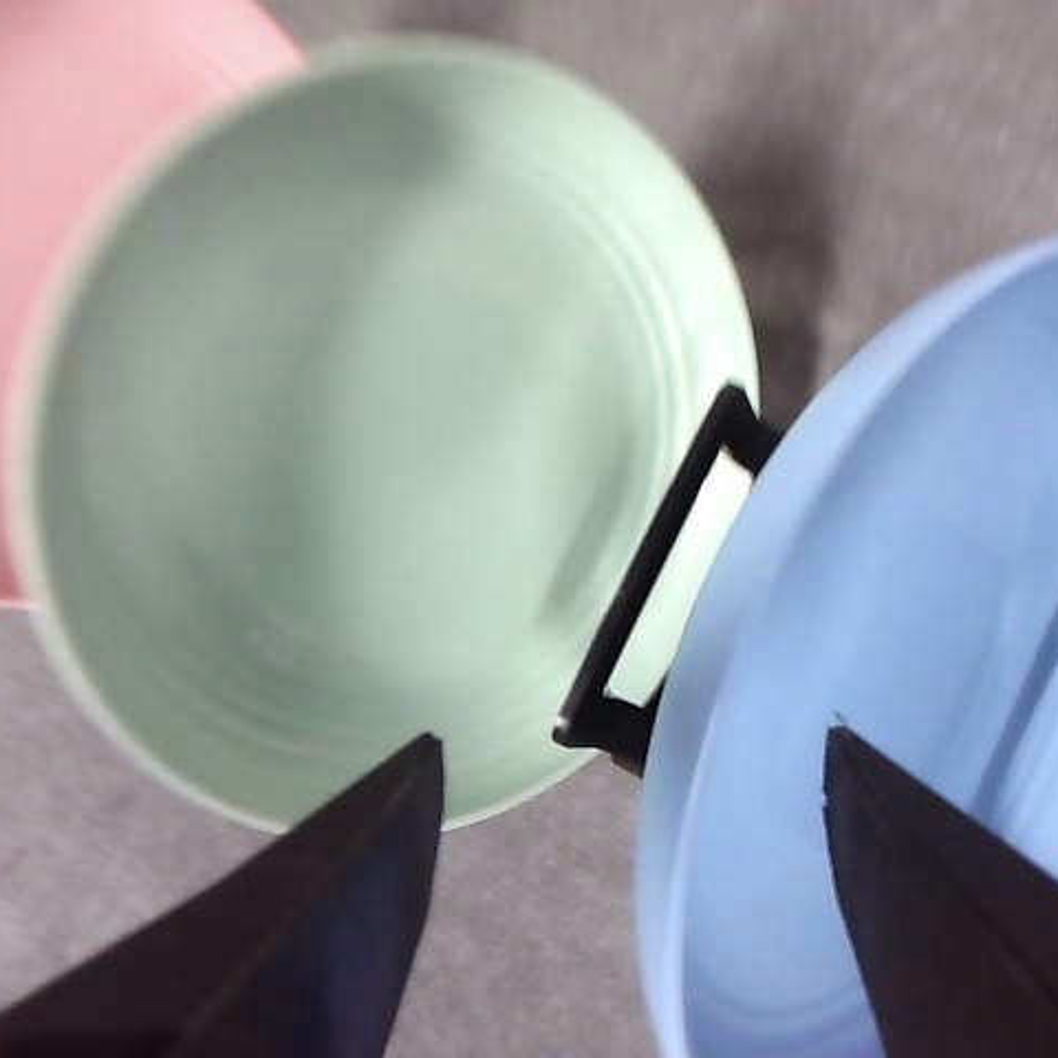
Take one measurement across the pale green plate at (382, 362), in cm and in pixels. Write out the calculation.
Actual size ~ 19.1 cm
Opposite edges: (194, 795), (536, 62)
Apparent size = sqrt((536 - 194)**2 + (795 - 62)**2) = 809 px
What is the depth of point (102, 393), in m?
0.210
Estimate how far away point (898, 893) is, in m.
0.093
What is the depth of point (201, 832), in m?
0.348
